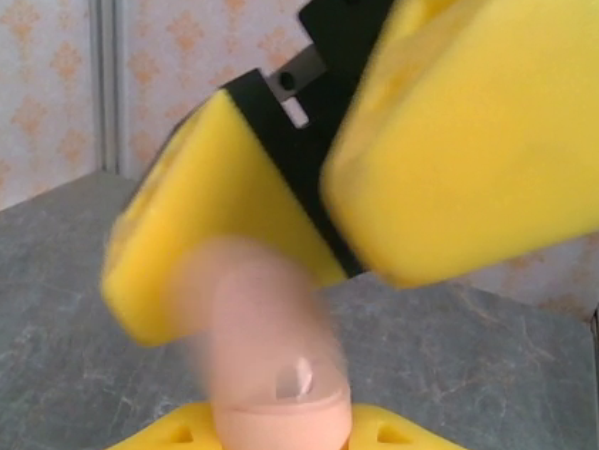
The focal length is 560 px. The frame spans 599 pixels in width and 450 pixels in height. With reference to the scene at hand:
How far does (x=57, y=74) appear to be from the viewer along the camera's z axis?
0.76 m

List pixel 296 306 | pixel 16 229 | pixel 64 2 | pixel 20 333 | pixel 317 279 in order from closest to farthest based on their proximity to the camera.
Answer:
1. pixel 296 306
2. pixel 317 279
3. pixel 20 333
4. pixel 16 229
5. pixel 64 2

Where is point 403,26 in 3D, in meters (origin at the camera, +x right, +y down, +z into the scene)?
(0.013, -0.025, 0.070)

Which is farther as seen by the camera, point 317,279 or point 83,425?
point 83,425

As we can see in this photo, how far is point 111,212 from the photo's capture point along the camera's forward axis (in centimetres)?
73.1

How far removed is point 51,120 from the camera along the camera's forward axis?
77.4cm

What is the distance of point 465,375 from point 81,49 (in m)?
0.66

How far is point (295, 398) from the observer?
0.07 meters

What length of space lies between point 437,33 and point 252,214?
3.00 inches

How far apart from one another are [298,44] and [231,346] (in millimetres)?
682

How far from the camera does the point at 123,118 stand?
2.809 ft

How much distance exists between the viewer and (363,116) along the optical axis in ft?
0.20

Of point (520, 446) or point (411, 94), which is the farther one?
point (520, 446)

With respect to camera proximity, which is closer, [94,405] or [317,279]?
[317,279]

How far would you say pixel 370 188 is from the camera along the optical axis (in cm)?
5.4

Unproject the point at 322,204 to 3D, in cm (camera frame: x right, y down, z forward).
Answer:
(0.6, -0.5, 14.6)

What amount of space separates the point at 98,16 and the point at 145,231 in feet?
2.56

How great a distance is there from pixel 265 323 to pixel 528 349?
0.57 metres

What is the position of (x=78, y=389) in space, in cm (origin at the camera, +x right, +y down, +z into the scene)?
(-18.1, 13.5, 44.9)

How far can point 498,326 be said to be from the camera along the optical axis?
0.61 m

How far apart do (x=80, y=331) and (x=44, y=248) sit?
0.16 metres

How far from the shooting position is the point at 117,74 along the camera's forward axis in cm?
82.1

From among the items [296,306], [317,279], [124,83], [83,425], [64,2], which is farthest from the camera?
[124,83]
